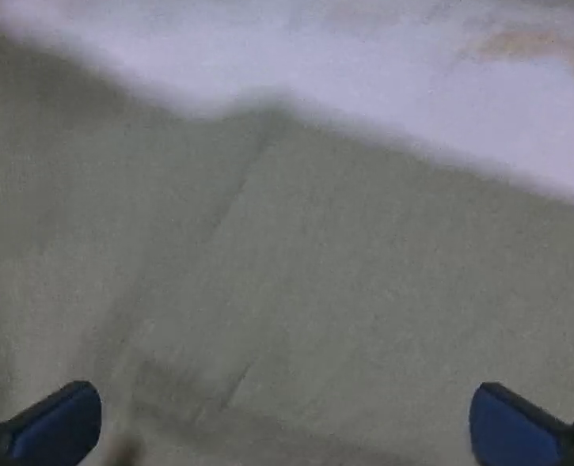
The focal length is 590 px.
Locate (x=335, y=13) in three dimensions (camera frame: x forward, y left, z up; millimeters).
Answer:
(720, -61, 281)

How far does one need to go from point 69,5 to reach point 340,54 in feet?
1.618

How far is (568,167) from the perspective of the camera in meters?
0.343

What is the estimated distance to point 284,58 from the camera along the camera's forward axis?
51.6cm

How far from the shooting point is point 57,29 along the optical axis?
2.137ft

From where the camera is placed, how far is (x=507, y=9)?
36.10 inches

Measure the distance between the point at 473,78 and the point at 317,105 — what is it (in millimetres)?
176

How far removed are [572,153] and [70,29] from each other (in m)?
0.572

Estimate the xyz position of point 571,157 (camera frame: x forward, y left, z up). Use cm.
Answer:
(35.6, -18.7, 5.1)

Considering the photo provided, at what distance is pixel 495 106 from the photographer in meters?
0.431

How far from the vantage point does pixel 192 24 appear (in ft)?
2.142

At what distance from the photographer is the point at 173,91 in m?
0.434

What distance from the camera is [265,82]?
45.4cm

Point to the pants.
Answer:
(461, 313)

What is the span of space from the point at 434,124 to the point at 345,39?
10.00 inches
